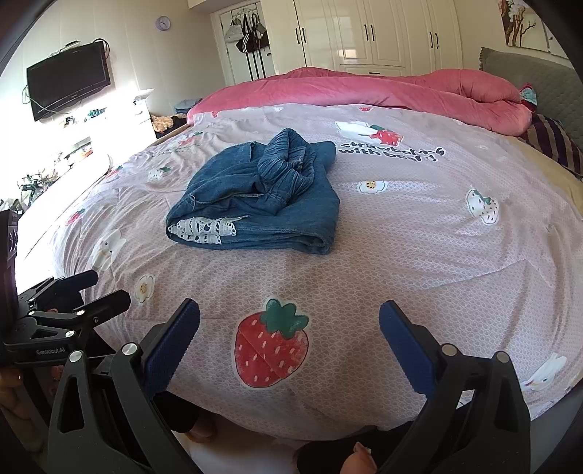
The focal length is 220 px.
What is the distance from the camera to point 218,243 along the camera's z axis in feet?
0.71

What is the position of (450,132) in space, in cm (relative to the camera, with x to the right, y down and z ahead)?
(39.5, -26.4, 39.4)

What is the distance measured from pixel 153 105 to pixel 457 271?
2617 mm

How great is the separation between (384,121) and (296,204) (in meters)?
0.41

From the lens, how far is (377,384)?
11.5 cm

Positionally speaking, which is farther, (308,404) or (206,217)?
(206,217)

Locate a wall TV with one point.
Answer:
(69, 87)

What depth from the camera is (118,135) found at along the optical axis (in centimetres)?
114.3

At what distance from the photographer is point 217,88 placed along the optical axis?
2.65m

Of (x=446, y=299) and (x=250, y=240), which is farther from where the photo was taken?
(x=250, y=240)

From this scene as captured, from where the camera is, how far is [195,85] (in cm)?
219.6

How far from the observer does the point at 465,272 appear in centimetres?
14.3

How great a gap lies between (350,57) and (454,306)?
2848 mm

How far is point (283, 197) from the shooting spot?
0.23 meters

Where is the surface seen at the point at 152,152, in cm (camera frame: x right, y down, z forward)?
(-48.6, -31.3, 64.1)

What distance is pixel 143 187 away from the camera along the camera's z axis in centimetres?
40.3

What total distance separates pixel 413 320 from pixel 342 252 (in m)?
0.08

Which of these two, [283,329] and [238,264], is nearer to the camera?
[283,329]
